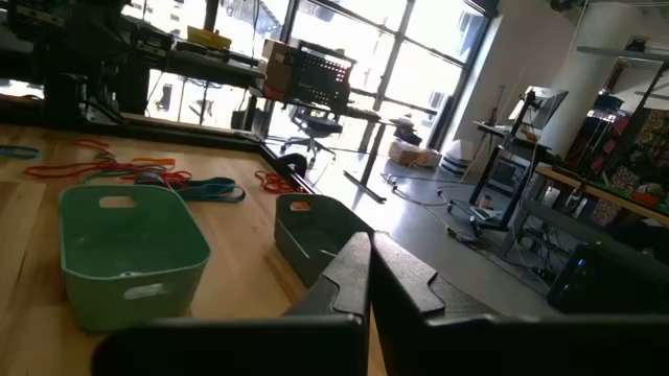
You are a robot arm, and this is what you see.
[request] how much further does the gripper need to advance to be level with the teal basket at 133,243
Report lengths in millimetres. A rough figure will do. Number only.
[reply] 221
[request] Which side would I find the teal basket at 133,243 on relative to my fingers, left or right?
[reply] left
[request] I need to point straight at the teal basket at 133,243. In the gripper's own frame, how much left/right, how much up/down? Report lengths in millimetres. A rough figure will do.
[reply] left 233; down 126
